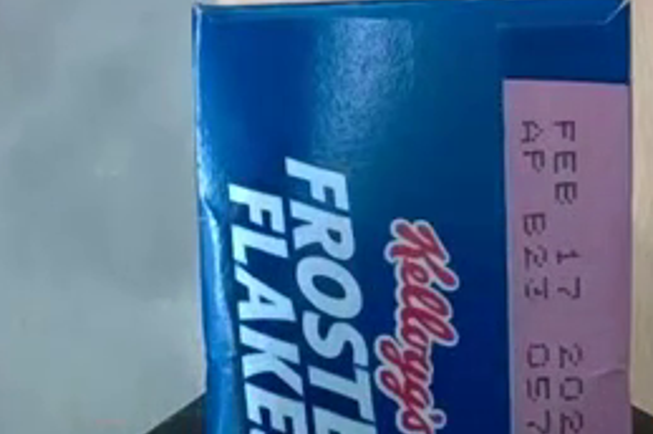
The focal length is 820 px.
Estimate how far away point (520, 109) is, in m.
0.073
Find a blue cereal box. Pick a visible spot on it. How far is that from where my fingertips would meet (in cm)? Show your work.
Where the fingertips would meet: at (413, 416), depth ≈ 11.0 cm
Blue cereal box: at (414, 119), depth ≈ 7.3 cm
Forward = object depth - fingertip depth = 7.3 - 11.0 = -3.7 cm
Right of the fingertips ≈ -0.3 cm
Down from the fingertips ≈ -3.3 cm
Distance = sqrt(forward^2 + right^2 + down^2) = sqrt((-3.7)^2 + (-0.3)^2 + (-3.3)^2) = 5.0 cm
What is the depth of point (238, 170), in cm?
7.5
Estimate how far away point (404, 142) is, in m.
0.073
